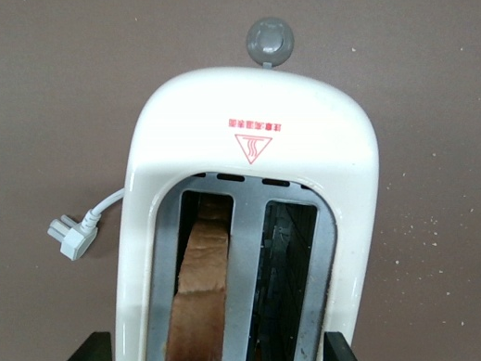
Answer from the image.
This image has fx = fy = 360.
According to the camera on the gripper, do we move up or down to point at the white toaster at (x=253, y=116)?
up

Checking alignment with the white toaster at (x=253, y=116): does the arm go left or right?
right

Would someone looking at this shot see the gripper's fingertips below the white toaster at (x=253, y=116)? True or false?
true

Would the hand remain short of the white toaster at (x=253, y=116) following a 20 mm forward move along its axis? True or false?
false

